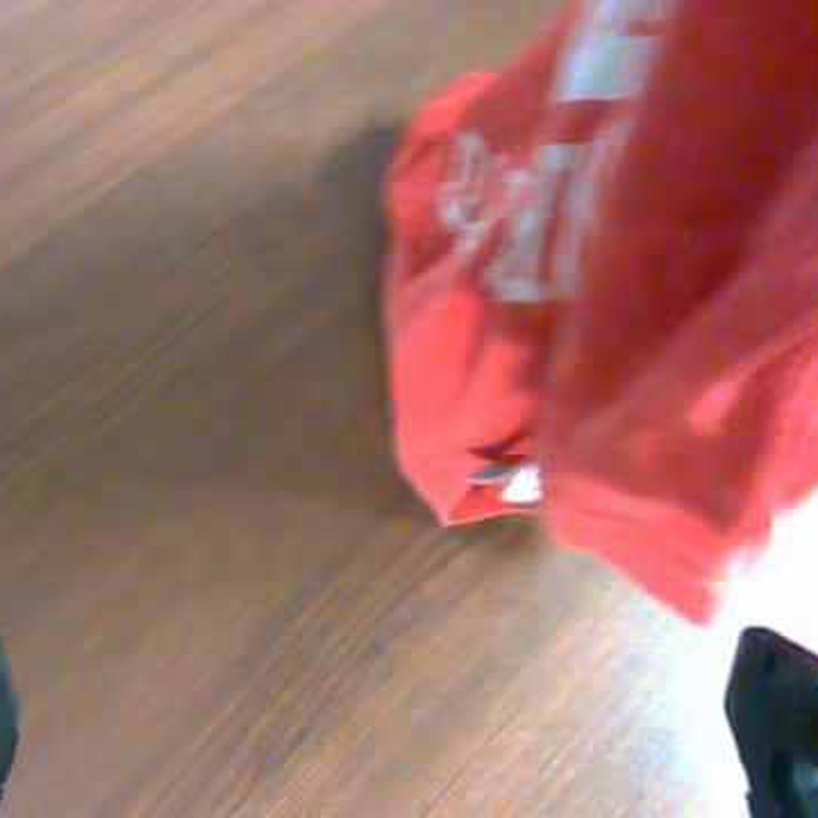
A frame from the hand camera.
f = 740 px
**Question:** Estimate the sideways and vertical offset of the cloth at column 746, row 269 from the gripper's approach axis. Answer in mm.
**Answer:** You'd move 63 mm right and 39 mm up.

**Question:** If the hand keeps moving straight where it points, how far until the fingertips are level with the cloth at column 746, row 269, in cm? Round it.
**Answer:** 5 cm forward.

